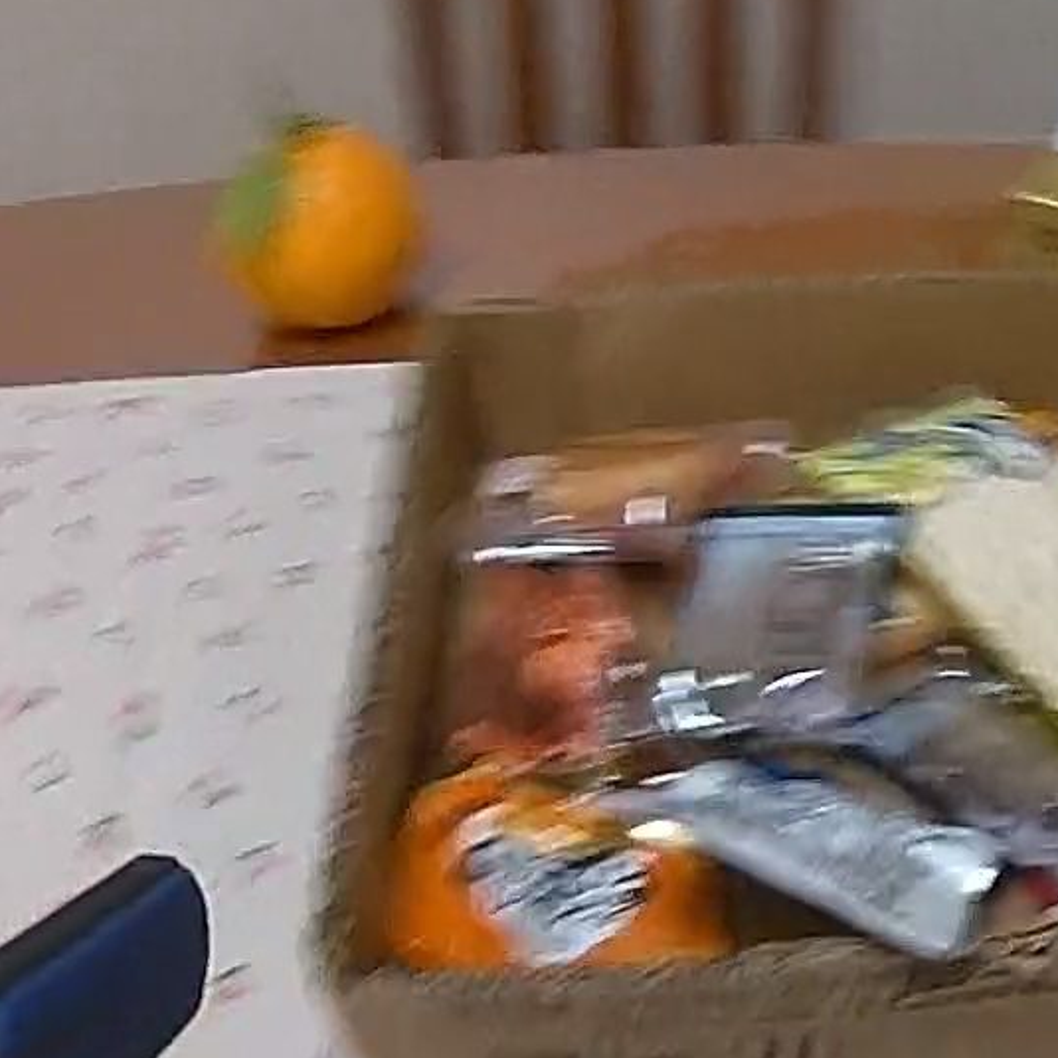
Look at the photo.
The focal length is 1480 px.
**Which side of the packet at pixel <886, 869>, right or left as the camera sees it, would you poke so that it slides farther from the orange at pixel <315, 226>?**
left

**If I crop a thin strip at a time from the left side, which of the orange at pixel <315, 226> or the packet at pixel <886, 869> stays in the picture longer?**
the packet

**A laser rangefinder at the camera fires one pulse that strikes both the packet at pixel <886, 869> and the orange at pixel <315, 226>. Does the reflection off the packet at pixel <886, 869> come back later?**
no

